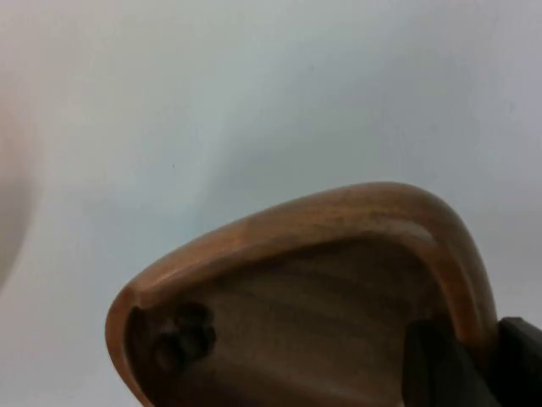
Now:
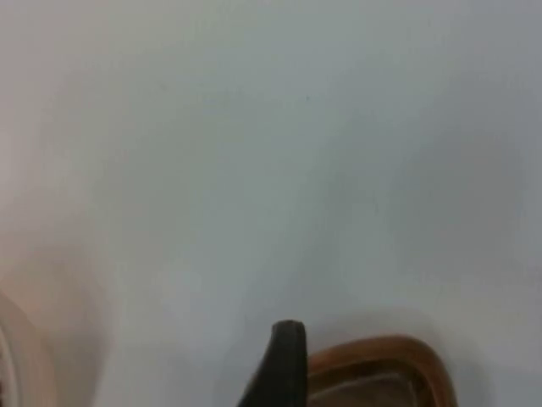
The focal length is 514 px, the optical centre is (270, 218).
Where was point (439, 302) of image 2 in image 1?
[365, 166]
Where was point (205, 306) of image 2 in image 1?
[136, 159]
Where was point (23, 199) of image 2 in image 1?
out of view
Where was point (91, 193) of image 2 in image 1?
[14, 32]
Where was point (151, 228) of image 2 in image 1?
[79, 75]
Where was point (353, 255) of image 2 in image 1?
[288, 117]
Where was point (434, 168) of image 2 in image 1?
[376, 32]
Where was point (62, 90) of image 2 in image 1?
out of view
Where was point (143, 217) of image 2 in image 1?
[71, 62]
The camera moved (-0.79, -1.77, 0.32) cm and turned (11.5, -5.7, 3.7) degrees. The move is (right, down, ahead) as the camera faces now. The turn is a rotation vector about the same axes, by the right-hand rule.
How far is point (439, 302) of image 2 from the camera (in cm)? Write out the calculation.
In image 1: (365, 166)
Lens distortion: small
With the camera's turn undone = (365, 166) rotated by (-11.5, 5.7, -3.7) degrees = (419, 262)
Shift in y = 262 - 302 = -40 px
Pixels from centre = 262 - 218 = 44 px
Depth = (focal length × move down - pixels from centre × move ahead) / shift = (514 × (-1.77) - 44 × 0.32) / (-40) = (-909.78 - 14.08) / (-40) = -923.86 / (-40) = 23.1 cm
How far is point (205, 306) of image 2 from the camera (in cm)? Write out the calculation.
In image 1: (136, 159)
Lens distortion: small
With the camera's turn undone = (136, 159) rotated by (-11.5, 5.7, -3.7) degrees = (190, 270)
Shift in y = 270 - 306 = -36 px
Pixels from centre = 270 - 218 = 52 px
Depth = (focal length × move down - pixels from centre × move ahead) / shift = (514 × (-1.77) - 52 × 0.32) / (-36) = (-909.78 - 16.64) / (-36) = -926.42 / (-36) = 25.7 cm
